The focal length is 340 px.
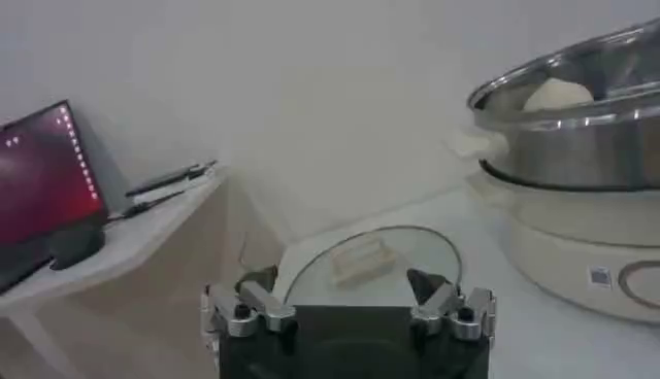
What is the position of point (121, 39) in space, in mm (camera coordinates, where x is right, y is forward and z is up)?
(-392, 640, 285)

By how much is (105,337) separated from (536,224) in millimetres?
1064

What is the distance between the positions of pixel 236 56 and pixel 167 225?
0.342 metres

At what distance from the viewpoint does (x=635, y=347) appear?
298mm

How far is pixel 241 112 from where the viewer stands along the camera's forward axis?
2.216 ft

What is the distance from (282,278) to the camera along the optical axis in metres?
0.653

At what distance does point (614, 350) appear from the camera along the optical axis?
303 mm

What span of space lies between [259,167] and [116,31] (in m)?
0.367

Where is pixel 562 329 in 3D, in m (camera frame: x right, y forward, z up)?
(0.236, 0.339, -0.140)

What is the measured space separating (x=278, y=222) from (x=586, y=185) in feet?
1.928

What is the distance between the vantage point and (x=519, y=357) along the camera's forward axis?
33.3cm

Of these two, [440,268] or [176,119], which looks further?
[176,119]

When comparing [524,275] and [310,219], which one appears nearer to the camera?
[524,275]

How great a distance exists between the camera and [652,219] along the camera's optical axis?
0.844 feet

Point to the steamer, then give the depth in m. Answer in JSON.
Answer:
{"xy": [578, 134], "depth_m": 0.254}

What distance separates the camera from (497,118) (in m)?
0.308

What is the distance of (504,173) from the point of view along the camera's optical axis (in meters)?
0.343

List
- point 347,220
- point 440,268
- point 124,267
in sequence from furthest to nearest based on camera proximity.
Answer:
point 347,220 → point 440,268 → point 124,267
